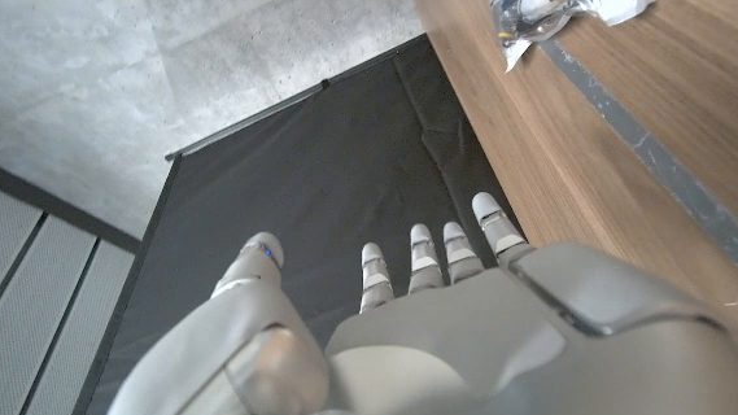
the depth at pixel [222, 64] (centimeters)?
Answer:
The camera is separated from pixel [222, 64] by 93.1 cm.
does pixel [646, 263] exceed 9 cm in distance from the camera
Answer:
Yes
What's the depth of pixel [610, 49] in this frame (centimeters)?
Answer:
In camera coordinates, pixel [610, 49] has a depth of 19.7 cm.
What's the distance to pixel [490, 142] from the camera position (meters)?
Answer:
Pixel [490, 142] is at a depth of 0.493 m.
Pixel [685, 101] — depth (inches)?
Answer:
The camera is separated from pixel [685, 101] by 6.1 in.
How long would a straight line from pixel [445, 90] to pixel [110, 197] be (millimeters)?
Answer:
A string stretched from pixel [445, 90] to pixel [110, 197] would measure 1410 mm.
